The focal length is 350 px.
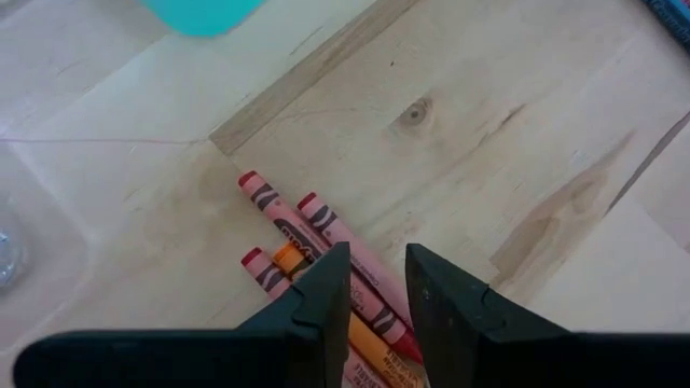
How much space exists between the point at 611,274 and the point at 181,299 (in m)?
0.17

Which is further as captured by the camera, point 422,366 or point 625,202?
point 625,202

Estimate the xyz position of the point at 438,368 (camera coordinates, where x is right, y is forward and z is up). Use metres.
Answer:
(0.021, 0.080, -0.039)

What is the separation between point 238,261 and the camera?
126mm

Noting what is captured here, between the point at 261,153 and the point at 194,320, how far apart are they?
65 millimetres

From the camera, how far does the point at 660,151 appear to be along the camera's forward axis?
0.15 meters

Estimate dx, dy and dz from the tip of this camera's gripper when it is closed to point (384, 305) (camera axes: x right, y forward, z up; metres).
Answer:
(0.003, 0.015, -0.019)

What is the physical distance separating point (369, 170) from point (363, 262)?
35mm

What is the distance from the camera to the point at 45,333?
0.12 metres

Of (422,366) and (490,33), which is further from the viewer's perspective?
(490,33)

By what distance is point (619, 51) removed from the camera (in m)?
0.15

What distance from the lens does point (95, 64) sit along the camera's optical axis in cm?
13.3

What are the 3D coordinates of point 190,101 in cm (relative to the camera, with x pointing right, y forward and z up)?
(-6.1, 13.4, 3.7)

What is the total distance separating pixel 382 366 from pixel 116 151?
0.406 feet

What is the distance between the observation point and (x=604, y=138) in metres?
0.15

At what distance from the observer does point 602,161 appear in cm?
14.6

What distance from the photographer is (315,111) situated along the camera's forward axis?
13.8 centimetres

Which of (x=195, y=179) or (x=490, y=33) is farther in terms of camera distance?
(x=490, y=33)

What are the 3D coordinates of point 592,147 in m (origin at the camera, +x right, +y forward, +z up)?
(0.103, 0.147, 0.021)

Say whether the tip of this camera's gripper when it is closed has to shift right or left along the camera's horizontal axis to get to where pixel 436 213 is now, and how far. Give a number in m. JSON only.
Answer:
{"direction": "right", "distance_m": 0.024}

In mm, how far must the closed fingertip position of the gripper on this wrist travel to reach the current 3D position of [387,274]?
21

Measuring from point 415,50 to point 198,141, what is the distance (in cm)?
9.6

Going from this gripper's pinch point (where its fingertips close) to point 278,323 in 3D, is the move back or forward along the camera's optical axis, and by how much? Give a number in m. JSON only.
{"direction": "back", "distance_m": 0.050}

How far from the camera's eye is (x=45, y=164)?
0.413 ft

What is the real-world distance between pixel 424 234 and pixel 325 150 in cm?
5.0
